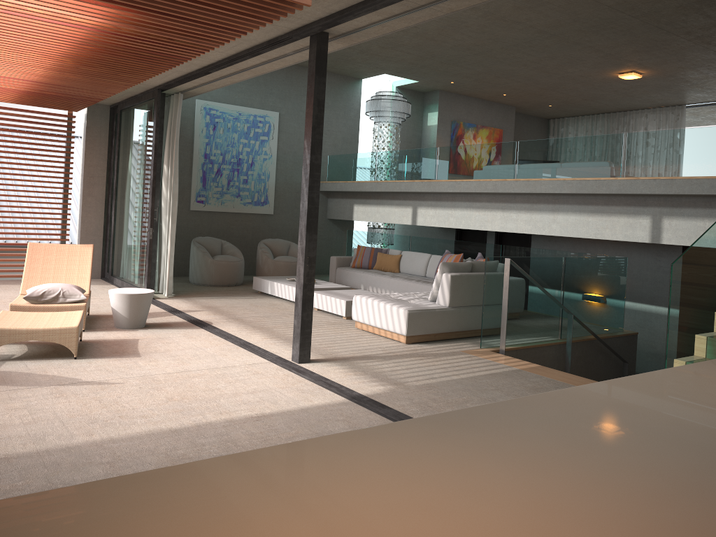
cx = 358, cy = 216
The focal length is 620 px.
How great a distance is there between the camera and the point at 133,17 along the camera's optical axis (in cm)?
473

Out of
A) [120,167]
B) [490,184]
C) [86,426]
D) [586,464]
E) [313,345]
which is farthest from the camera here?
[120,167]

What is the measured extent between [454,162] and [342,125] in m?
3.95

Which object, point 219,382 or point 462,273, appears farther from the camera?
point 462,273

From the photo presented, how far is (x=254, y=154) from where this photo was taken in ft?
39.7

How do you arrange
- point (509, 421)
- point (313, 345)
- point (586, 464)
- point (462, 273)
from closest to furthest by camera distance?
point (586, 464), point (509, 421), point (313, 345), point (462, 273)

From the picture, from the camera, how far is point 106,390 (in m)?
4.45

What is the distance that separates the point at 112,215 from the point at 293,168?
3.83 meters

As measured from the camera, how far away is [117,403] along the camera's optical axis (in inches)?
165

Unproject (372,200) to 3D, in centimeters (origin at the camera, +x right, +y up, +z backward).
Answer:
(28, 31, -1193)

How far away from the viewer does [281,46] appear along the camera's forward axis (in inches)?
232

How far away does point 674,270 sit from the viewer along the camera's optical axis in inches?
184

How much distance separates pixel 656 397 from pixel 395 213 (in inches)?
380

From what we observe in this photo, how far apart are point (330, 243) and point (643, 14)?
24.3ft

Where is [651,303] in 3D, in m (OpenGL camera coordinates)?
(4.31, -1.28, -9.09)

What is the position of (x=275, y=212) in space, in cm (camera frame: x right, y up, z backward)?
(-166, 8, -1248)

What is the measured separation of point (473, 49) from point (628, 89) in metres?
4.49

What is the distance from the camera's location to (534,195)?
29.0ft

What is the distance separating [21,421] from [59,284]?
9.86 feet

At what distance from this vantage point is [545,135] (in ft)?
57.0

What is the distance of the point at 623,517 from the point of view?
0.99m

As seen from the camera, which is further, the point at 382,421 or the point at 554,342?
the point at 554,342
